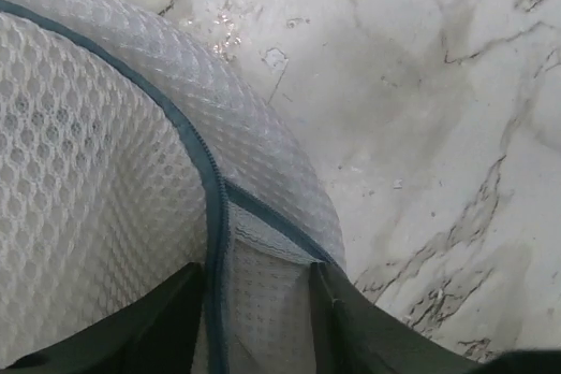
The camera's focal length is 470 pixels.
Query: Along the approach vector, what's the offset from the TCP to the laundry bag seen at (13, 162)?
Result: 22mm
Query: Give the lateral move that would center the gripper on the laundry bag seen at (13, 162).
Result: Left by 74mm
